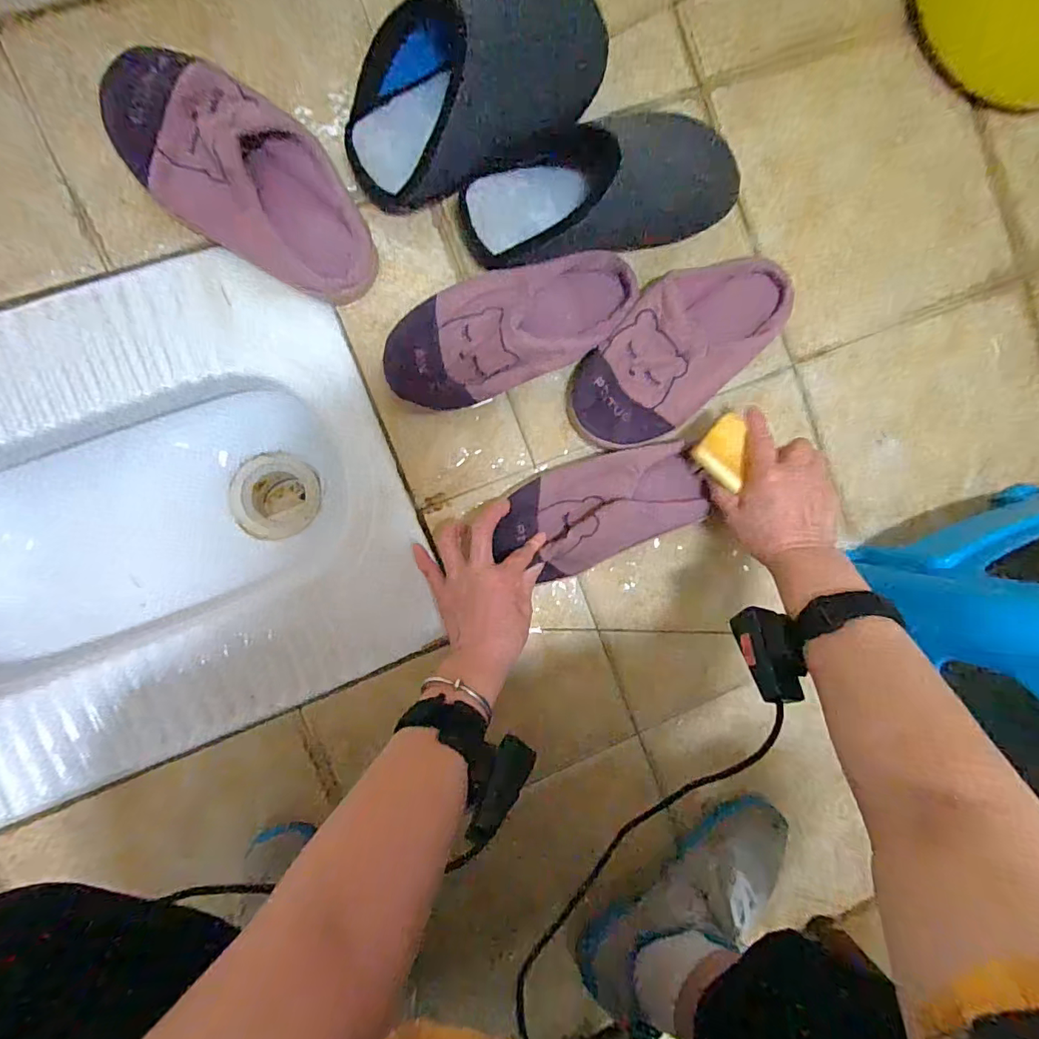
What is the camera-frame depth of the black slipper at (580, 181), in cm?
47.2
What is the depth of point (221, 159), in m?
0.42
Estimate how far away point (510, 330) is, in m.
0.45
